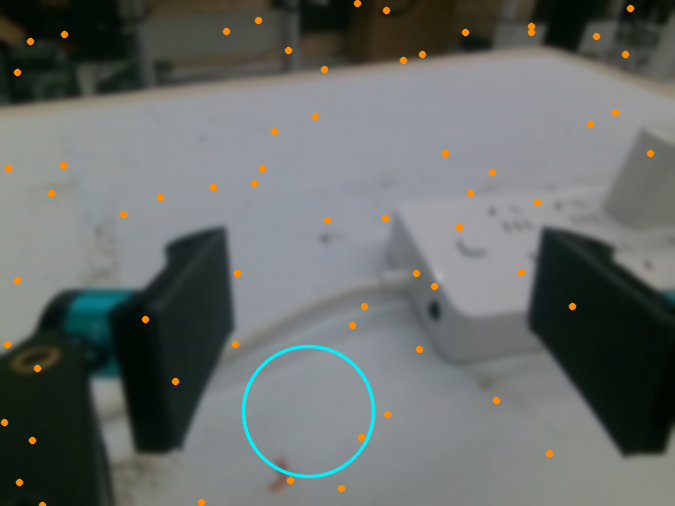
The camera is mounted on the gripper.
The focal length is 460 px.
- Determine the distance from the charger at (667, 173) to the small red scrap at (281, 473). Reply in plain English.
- Around 0.225 m.
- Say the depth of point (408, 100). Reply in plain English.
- The camera is 0.452 m from point (408, 100).
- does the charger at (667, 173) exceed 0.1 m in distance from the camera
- Yes.
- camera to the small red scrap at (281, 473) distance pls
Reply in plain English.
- Around 0.161 m.
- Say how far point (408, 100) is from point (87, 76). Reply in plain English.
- About 2.347 m.
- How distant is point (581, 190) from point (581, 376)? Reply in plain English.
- My estimate is 0.216 m.
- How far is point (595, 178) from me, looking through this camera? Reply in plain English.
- Approximately 0.350 m.
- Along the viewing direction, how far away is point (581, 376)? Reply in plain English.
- Around 0.091 m.
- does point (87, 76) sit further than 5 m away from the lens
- No.
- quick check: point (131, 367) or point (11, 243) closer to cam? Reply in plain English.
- That's point (131, 367).
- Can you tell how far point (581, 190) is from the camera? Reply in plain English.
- The depth is 0.273 m.
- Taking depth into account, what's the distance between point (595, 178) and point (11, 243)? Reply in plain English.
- Close to 0.393 m.
